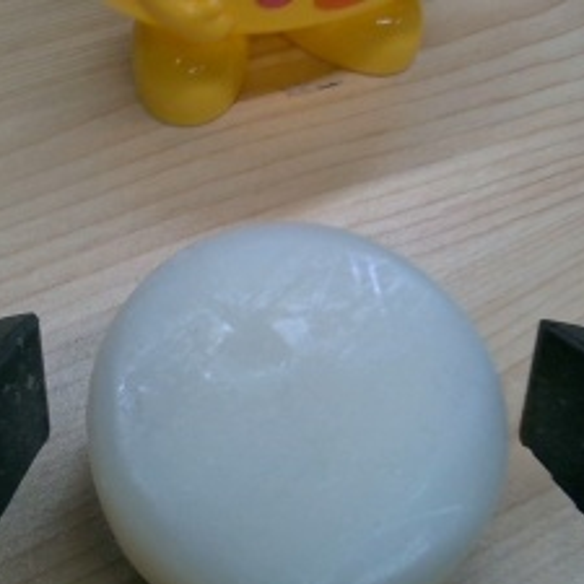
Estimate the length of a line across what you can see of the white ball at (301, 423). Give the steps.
True size ≈ 6.3 cm
Edges: (86, 423), (504, 423)
Apparent size = 504 - 86 = 418 px
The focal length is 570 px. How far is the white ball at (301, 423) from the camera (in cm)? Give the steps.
Depth = focal length × true size / apparent size = 570 × 6.3 / 418 = 8.6 cm
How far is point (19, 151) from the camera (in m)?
0.15
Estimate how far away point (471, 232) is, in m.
0.14
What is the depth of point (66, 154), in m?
0.15
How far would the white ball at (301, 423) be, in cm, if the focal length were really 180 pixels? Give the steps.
Depth = focal length × true size / apparent size = 180 × 6.3 / 418 = 2.7 cm
